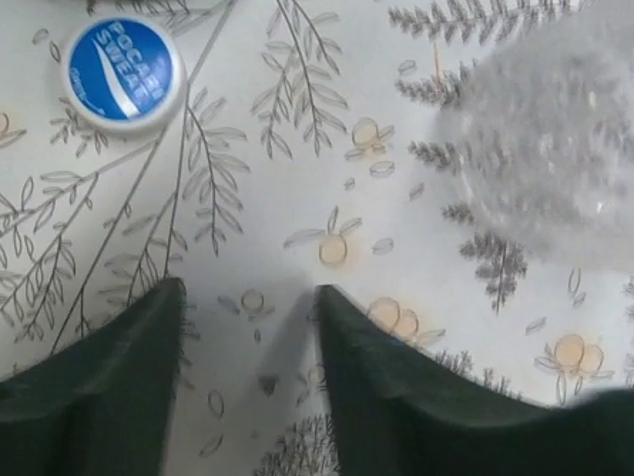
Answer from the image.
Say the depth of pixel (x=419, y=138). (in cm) 16.2
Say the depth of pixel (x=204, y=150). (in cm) 14.8
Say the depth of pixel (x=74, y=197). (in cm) 14.1
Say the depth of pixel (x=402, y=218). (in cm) 16.2
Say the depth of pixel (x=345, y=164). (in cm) 15.7
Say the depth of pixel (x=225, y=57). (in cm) 14.8
